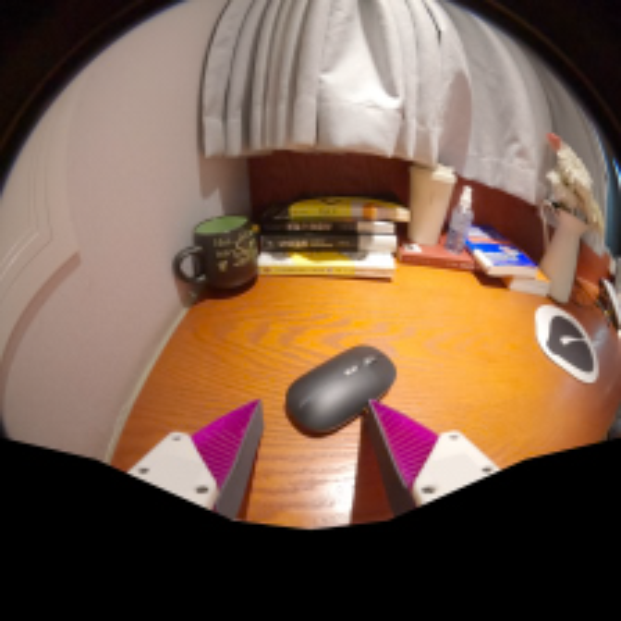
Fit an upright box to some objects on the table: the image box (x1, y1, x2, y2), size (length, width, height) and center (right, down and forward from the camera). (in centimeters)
- black computer mouse: [286, 347, 396, 435]; [10.2, 5.1, 2.9]; [2.8, 7.0, 20.2] cm

